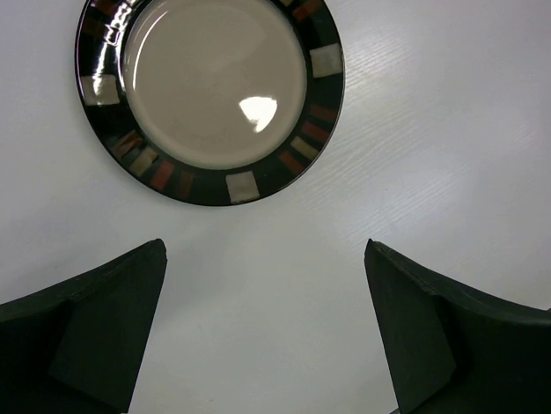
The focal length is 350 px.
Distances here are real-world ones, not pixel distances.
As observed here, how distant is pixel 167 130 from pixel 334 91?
153 mm

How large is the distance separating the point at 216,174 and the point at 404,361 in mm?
238

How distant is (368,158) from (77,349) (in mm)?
312

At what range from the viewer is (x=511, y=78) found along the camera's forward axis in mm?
367

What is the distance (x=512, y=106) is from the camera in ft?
1.224

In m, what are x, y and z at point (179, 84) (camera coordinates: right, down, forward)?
(-0.084, -0.107, 0.299)

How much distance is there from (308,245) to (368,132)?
129 mm

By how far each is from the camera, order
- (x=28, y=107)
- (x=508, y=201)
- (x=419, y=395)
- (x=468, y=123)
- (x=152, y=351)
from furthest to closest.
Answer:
(x=508, y=201) → (x=468, y=123) → (x=152, y=351) → (x=28, y=107) → (x=419, y=395)

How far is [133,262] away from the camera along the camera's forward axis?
4.68 inches

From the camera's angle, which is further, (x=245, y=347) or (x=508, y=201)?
(x=508, y=201)

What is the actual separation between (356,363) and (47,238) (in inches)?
13.34

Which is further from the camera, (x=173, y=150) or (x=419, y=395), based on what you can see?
(x=173, y=150)

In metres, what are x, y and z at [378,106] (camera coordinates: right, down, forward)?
(0.103, -0.101, 0.343)

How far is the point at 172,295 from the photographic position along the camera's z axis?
33.3cm

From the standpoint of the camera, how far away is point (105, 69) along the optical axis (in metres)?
0.280

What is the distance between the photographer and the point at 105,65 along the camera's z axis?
0.279m

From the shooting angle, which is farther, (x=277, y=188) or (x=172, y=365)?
(x=172, y=365)

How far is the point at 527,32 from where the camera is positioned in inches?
14.24

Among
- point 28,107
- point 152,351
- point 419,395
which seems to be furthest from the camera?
point 152,351

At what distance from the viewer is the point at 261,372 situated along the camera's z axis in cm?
36.6

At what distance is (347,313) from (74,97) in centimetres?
33.3

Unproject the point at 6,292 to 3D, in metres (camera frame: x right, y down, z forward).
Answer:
(-0.237, 0.076, 0.304)

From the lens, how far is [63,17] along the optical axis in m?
0.278
